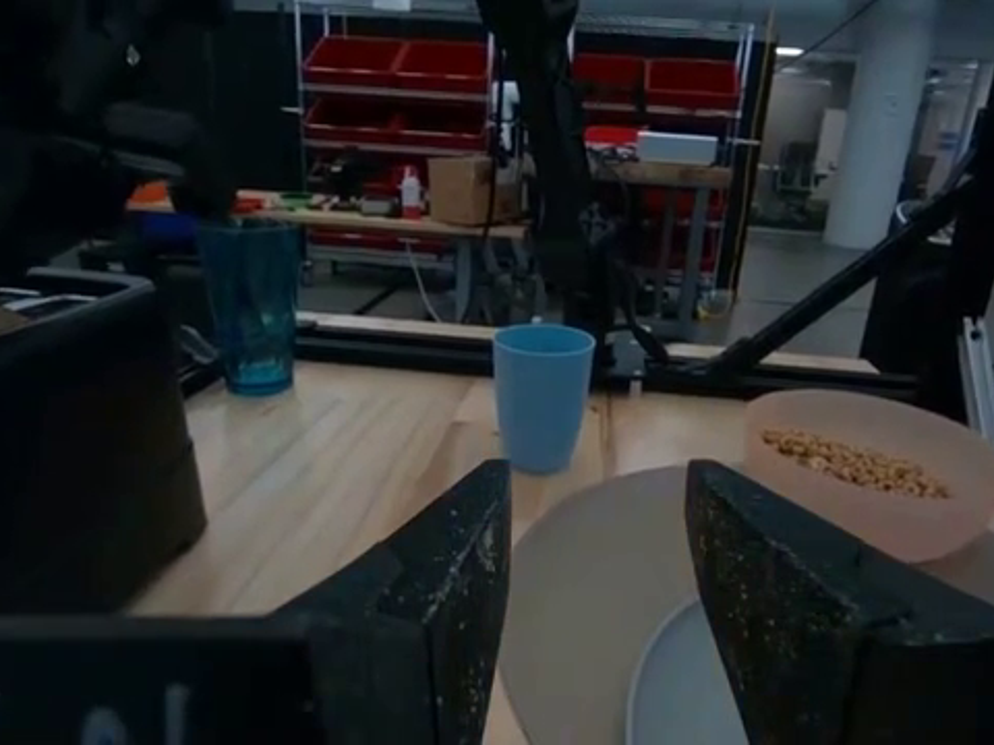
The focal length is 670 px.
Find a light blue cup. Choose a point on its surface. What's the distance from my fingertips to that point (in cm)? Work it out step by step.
Where the fingertips would meet: pixel (611, 496), depth ~ 11.0 cm
Light blue cup: pixel (541, 448), depth ~ 51.0 cm
Ahead = object depth - fingertip depth = 51.0 - 11.0 = 40.0 cm
Right of the fingertips ~ -1.6 cm
Down from the fingertips ~ 3.3 cm
Distance = sqrt(ahead**2 + right**2 + down**2) = sqrt(40.0**2 + (-1.6)**2 + 3.3**2) = 40.2 cm
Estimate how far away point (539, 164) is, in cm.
60.8
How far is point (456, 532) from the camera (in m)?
0.077
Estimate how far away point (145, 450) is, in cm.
35.4
